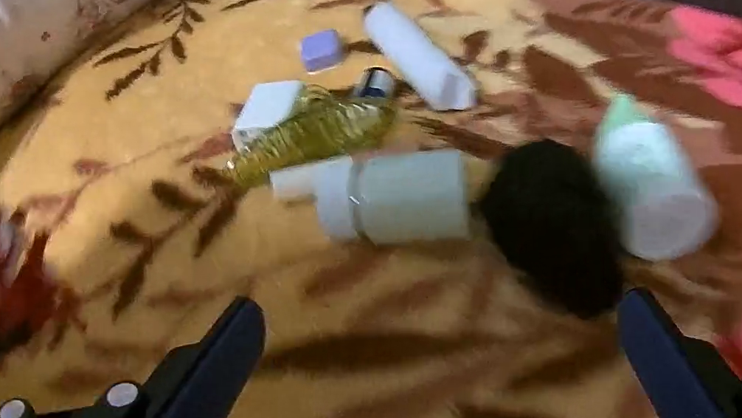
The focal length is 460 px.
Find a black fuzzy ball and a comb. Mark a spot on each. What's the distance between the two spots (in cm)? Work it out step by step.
Black fuzzy ball: pixel (547, 222), depth: about 18.1 cm
Comb: pixel (310, 134), depth: about 25.4 cm
Difference in the image plane: about 12.6 cm
Depth difference = 25.4 - 18.1 = 7.3 cm
Straight-line distance = sqrt(difference in the image plane^2 + depth difference^2) = sqrt(12.6^2 + 7.3^2) = 14.6 cm
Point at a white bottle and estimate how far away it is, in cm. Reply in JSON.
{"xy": [400, 196], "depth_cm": 19.9}
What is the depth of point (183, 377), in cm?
7.4
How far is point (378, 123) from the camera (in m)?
0.266
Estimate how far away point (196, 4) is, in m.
0.439
